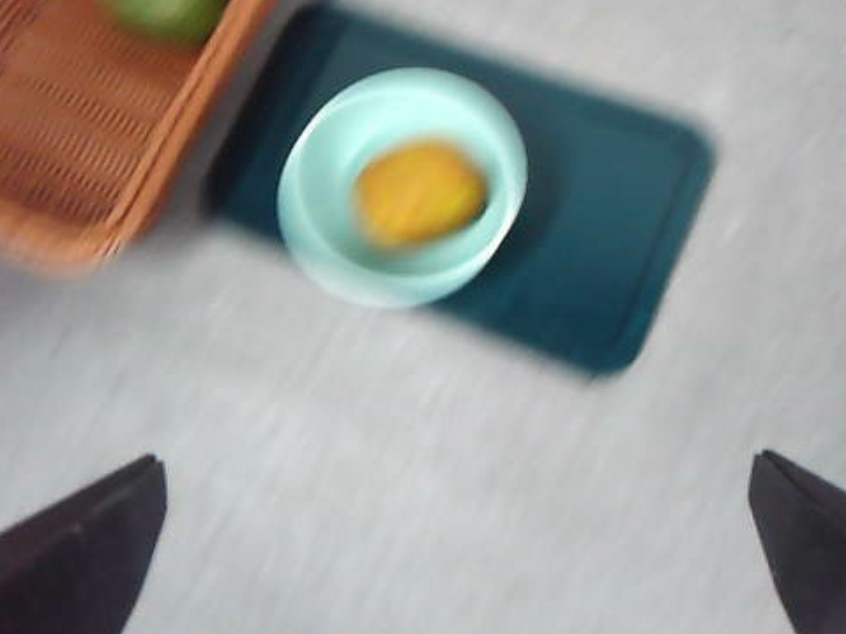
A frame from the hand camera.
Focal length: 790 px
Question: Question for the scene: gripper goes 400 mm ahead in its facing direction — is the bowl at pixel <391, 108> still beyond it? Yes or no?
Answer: no

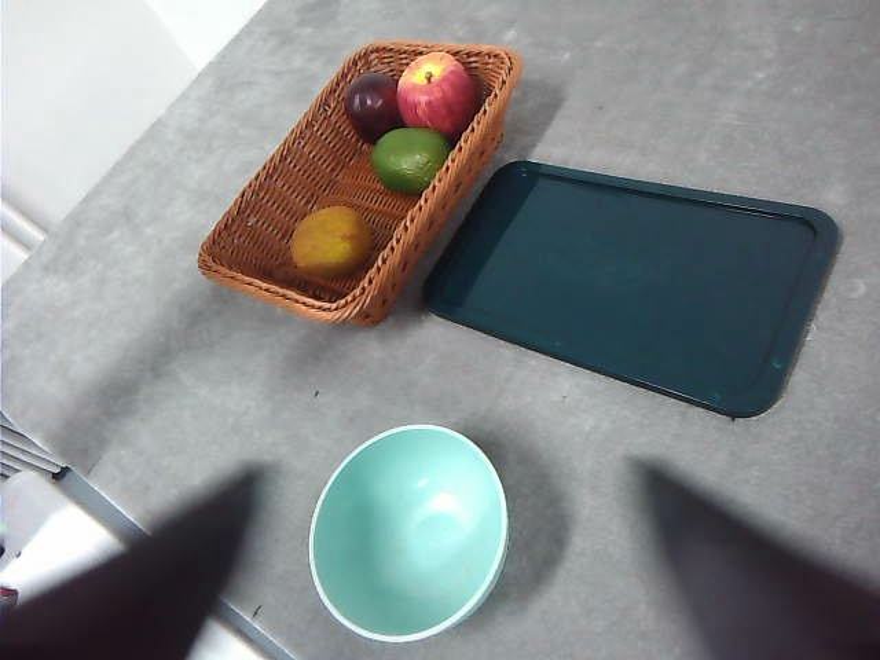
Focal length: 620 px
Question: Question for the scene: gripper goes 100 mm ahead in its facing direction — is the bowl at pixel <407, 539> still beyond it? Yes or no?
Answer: yes

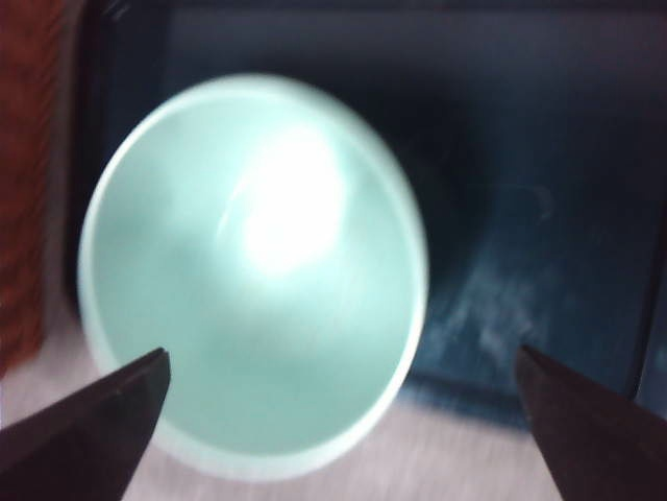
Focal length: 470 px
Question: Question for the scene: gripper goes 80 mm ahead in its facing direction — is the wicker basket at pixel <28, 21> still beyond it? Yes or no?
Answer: yes

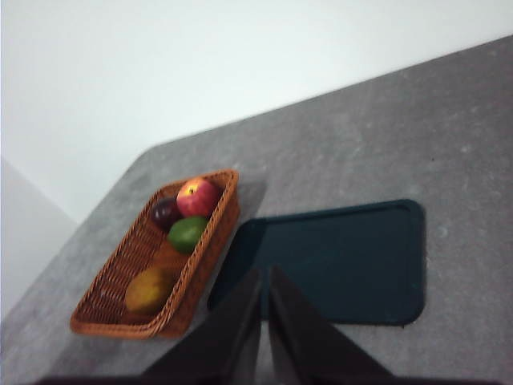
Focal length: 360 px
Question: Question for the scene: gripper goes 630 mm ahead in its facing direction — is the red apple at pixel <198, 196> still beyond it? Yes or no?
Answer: no

